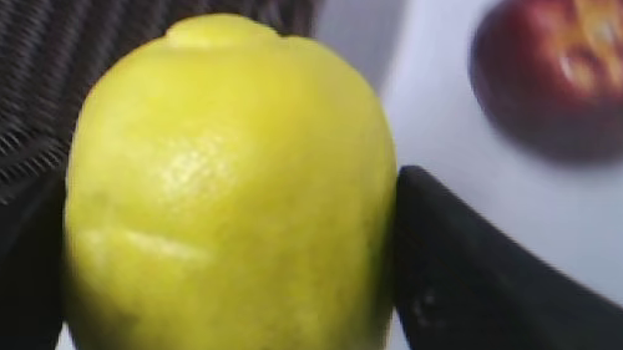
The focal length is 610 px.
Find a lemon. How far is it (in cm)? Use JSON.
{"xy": [232, 223], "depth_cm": 8.6}
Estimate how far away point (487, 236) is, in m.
0.092
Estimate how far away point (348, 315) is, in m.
0.094
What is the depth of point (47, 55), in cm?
31.0
